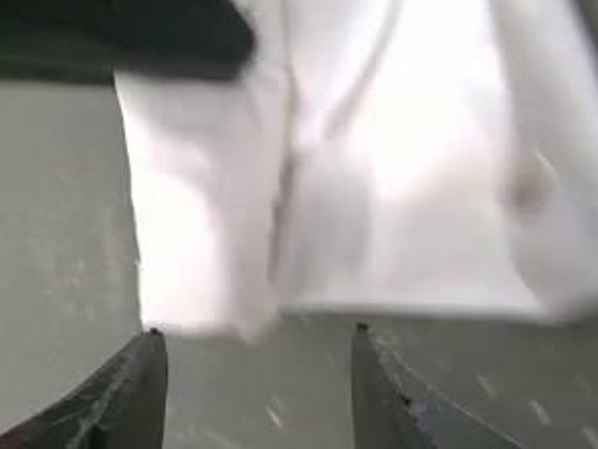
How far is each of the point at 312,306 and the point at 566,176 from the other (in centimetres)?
6.7

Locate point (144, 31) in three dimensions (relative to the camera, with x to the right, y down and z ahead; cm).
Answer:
(-3.0, -3.8, 15.6)

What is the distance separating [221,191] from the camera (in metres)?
0.173

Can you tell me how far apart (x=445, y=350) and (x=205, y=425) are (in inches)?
3.11

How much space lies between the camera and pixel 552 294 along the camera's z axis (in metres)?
0.160

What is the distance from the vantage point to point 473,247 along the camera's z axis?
0.164 metres

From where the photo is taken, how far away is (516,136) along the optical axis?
0.155 meters

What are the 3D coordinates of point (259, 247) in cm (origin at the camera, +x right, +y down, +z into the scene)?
(-0.9, 0.5, 17.7)

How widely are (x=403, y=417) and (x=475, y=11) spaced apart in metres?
0.088

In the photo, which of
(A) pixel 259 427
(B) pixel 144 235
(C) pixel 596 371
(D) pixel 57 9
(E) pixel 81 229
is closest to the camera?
(D) pixel 57 9

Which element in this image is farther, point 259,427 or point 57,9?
point 259,427

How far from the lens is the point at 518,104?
15.4cm

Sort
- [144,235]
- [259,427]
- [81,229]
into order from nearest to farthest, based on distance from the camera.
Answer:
[144,235], [259,427], [81,229]

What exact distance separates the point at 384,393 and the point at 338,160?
75mm

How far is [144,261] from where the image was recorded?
0.184 m

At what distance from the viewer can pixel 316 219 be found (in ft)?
0.593

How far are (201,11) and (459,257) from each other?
0.075 m

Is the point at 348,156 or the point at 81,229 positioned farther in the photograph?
the point at 81,229

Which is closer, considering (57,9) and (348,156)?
(57,9)

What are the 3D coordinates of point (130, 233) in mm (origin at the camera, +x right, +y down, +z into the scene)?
(-48, 3, 224)

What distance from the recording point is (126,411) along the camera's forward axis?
4.02 inches

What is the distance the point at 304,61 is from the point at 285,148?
0.77 inches

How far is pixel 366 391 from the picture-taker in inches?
5.02
